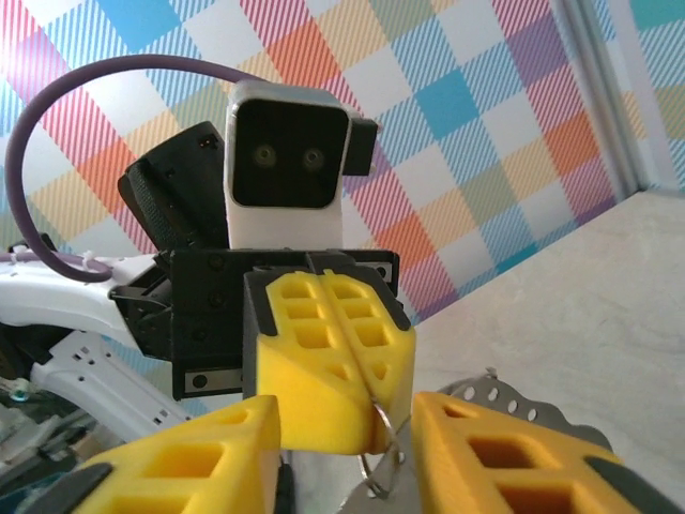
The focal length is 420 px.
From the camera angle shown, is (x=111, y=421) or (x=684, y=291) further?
(x=684, y=291)

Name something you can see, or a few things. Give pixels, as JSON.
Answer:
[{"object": "keyring", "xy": [380, 464]}]

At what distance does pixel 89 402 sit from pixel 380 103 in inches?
22.51

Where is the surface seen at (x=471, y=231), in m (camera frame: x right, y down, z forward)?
(0.245, -0.048, 0.767)

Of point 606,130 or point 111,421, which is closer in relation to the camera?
point 111,421

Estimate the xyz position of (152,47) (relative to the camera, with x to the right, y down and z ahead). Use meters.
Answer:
(-0.273, -0.311, 0.616)

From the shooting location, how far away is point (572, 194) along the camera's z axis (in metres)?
0.775

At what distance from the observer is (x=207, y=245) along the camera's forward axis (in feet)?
0.760

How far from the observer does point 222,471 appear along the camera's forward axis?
2.45 inches

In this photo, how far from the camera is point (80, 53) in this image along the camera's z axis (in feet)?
1.988

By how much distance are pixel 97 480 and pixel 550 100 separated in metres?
0.831

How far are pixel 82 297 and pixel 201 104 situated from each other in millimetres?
422

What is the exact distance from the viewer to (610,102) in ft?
2.327

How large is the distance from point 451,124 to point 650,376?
464 mm

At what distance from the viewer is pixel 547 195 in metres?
0.769

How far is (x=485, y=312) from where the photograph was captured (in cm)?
66.6

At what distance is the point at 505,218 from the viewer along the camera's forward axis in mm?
770
